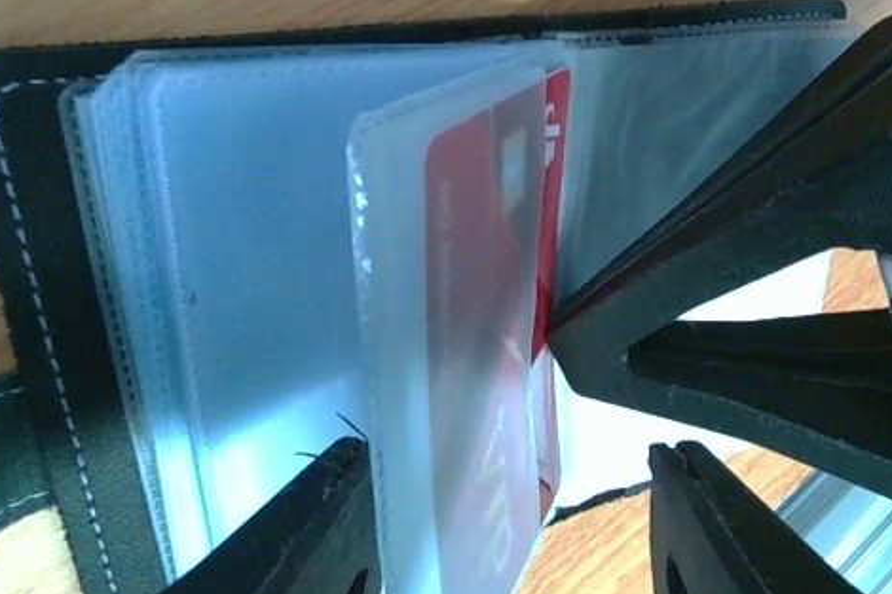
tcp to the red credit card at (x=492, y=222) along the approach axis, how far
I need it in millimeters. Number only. 18
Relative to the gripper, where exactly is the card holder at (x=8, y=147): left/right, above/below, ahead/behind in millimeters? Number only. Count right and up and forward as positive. (-62, 41, 12)
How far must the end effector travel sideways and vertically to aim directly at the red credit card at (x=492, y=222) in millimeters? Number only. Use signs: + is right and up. (-4, 28)
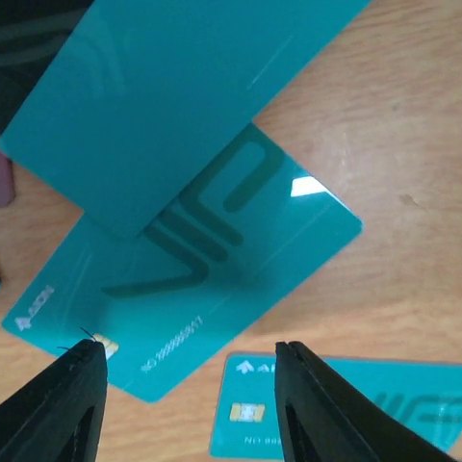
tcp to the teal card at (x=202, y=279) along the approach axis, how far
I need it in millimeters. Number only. 9
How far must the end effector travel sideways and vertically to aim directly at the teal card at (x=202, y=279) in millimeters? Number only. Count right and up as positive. (3, 19)
